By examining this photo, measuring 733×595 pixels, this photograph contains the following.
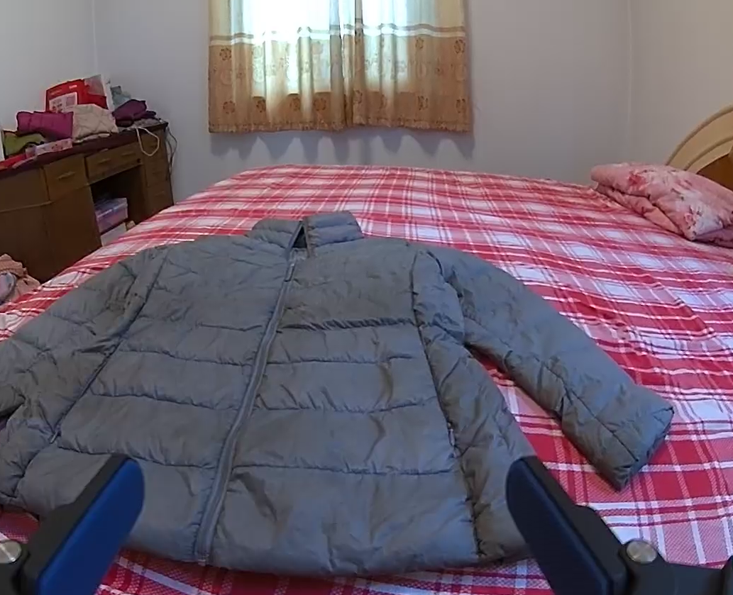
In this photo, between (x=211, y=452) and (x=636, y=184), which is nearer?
(x=211, y=452)

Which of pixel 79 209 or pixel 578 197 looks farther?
pixel 79 209

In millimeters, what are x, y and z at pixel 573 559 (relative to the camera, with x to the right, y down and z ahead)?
(45, 52, 70)

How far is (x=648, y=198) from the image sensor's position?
43.77 inches

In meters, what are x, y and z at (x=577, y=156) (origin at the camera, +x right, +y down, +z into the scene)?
(1.223, -0.824, 2.195)

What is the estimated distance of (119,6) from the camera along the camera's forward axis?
2.003m

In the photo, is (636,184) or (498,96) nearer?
(636,184)

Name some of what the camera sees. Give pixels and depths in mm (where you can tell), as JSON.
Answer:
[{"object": "grey quilted puffer jacket", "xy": [278, 391], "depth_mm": 317}, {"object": "red plaid bed", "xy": [725, 434]}]

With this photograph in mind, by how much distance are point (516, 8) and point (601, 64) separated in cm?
55.9

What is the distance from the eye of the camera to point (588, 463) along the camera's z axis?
0.305 metres

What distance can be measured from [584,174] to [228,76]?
6.912 ft

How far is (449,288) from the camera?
0.492 m

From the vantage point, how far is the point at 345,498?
22.4 cm

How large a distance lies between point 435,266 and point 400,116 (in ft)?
6.339

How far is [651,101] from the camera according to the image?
5.962 ft

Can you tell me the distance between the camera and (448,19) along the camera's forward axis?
76.53 inches

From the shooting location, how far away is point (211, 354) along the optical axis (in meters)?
0.364

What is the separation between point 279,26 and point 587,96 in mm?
1734
